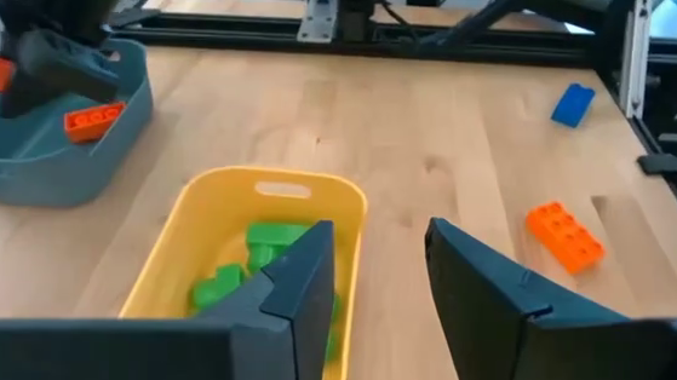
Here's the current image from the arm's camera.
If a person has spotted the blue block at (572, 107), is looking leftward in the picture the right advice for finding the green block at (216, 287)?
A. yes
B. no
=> A
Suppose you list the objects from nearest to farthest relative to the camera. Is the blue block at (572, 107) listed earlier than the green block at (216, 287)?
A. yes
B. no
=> B
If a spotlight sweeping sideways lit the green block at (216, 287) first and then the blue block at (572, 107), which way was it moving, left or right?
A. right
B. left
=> A
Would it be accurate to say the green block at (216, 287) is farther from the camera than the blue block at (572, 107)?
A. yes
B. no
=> B
